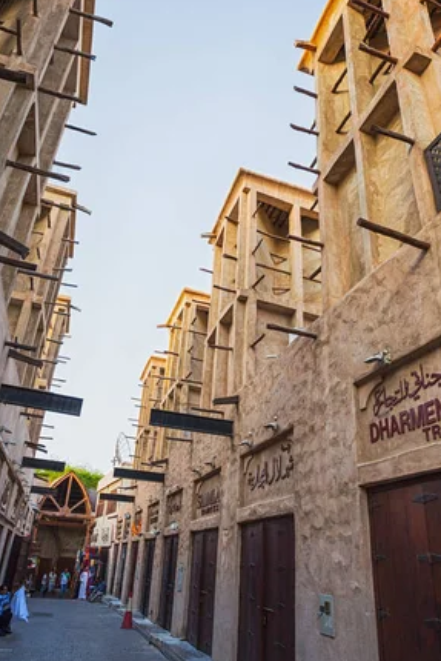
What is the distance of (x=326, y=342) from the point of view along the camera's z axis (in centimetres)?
671

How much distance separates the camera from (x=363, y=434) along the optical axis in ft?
18.1

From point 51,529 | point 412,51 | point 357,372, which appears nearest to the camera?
point 357,372

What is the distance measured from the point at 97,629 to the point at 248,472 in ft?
30.0

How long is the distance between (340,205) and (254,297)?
14.3 ft

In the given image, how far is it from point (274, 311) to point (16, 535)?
14694 mm

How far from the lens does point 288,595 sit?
6.75 m

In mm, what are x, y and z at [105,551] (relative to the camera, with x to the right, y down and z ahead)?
(-7654, 14730, 30299)

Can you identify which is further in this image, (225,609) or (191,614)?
(191,614)

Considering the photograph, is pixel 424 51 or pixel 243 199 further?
pixel 243 199

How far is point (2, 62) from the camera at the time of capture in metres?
8.07

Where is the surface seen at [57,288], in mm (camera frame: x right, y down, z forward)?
(-7276, -1847, 21001)

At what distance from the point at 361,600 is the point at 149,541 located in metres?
15.2

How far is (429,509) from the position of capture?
4300 mm

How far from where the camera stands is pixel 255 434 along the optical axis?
884 cm

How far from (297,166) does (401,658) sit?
8.08 metres

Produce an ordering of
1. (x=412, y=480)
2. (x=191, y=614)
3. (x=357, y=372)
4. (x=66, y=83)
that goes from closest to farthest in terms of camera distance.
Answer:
(x=412, y=480) → (x=357, y=372) → (x=191, y=614) → (x=66, y=83)

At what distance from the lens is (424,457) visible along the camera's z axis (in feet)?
14.3

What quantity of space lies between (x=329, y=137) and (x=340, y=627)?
27.2ft

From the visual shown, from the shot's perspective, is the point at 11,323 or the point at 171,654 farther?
the point at 11,323

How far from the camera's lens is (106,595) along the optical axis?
84.1ft

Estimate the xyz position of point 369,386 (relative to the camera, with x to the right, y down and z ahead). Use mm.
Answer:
(1827, 695, 5590)

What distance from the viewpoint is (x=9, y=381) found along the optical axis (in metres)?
10.3
